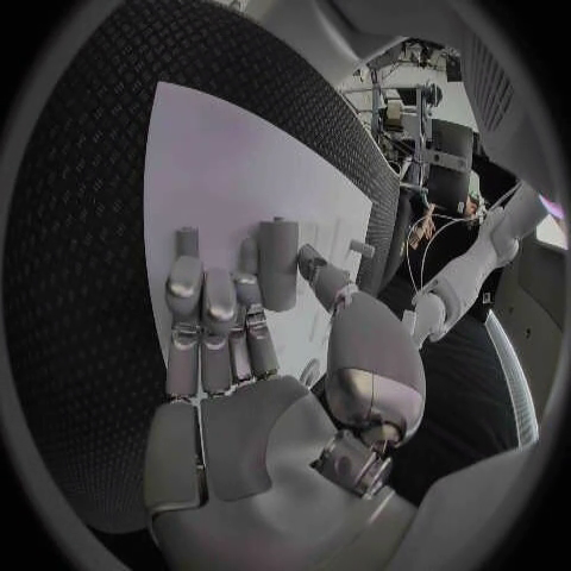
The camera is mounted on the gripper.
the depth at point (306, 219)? The depth is 0.172 m.
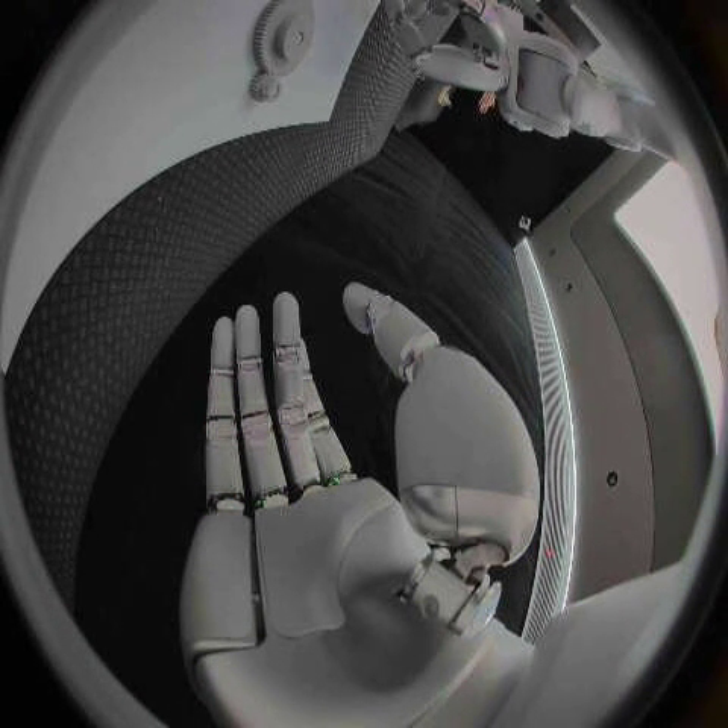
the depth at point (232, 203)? The depth is 0.166 m.
